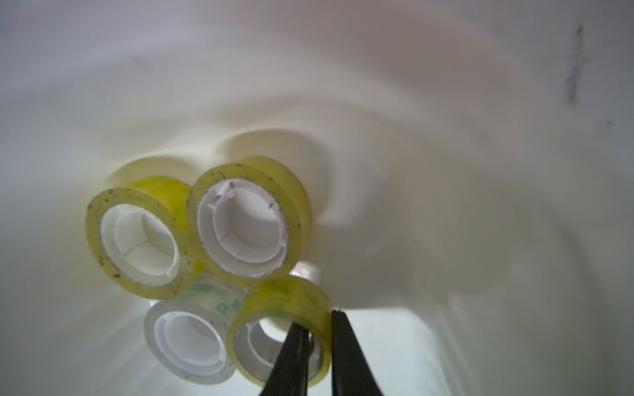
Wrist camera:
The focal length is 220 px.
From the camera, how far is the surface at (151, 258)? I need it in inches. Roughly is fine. The surface at (151, 258) sits about 4 inches away.
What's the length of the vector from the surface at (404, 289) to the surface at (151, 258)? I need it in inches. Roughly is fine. My estimate is 4 inches.
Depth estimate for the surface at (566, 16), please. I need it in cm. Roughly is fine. It's roughly 6 centimetres from the lens.
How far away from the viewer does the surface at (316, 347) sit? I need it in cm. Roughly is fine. Somewhere near 8 centimetres.
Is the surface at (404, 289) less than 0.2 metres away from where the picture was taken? yes
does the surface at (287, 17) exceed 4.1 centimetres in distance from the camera yes
